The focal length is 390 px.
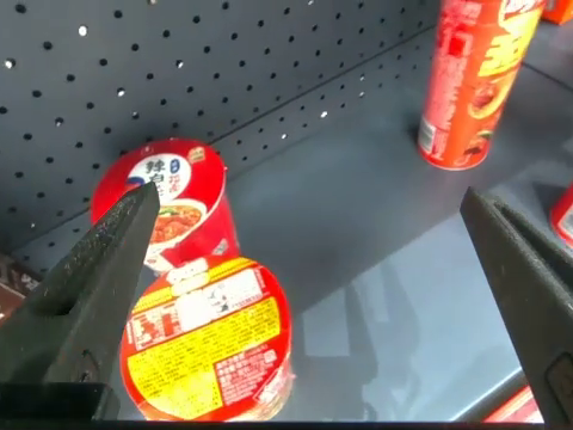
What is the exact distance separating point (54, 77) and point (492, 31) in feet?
0.97

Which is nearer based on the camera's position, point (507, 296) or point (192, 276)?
point (507, 296)

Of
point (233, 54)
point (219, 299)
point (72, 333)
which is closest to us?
point (72, 333)

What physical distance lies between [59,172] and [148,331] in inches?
6.88

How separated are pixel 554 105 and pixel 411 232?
0.21 meters

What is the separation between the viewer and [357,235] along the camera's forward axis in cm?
35.4

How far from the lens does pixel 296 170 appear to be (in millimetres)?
409

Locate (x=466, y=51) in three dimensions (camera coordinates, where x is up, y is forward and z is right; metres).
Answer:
(0.116, 0.286, 0.128)

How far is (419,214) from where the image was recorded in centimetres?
35.9

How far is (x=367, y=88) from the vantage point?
431 mm

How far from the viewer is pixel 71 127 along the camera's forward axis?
0.29 m

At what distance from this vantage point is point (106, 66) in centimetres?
27.8

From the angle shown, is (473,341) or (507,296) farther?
(473,341)

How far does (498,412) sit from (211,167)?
0.834 ft

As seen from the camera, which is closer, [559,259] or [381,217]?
[559,259]

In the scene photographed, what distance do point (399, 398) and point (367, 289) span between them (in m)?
0.08

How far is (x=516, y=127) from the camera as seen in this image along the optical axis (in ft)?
1.31

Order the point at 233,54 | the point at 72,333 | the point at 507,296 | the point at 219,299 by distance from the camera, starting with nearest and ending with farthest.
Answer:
the point at 72,333 < the point at 507,296 < the point at 219,299 < the point at 233,54

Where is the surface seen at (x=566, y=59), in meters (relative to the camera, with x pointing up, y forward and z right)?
(0.169, 0.433, 0.303)

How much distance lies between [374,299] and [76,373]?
271 millimetres

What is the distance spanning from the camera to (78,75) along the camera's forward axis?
0.892 ft

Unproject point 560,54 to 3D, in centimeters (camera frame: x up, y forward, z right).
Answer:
(17.6, 43.9, 30.0)

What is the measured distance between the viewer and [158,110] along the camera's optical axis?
32.2cm
